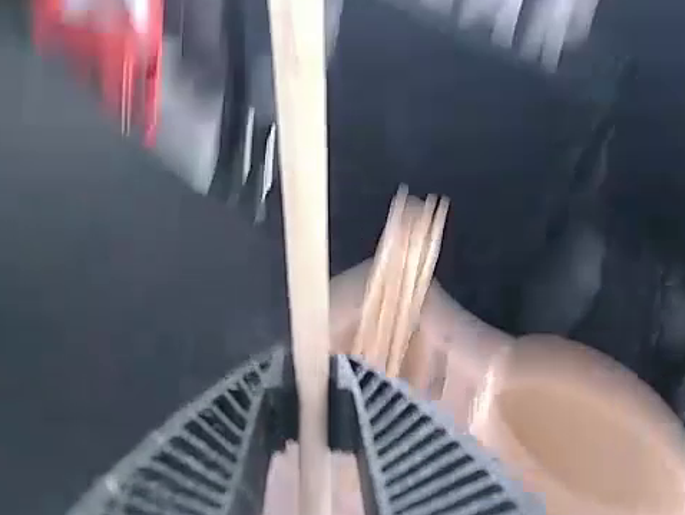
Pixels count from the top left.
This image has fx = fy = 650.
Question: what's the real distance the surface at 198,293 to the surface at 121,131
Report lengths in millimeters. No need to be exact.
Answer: Roughly 201mm.

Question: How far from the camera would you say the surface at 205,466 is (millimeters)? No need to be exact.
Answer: Roughly 94mm.

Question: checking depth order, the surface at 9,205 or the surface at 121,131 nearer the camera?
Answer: The surface at 9,205.

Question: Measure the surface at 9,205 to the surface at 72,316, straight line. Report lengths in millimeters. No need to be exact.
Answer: Roughly 114mm.

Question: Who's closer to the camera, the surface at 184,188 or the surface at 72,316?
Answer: The surface at 72,316.

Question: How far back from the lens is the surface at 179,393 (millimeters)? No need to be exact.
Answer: Roughly 376mm.

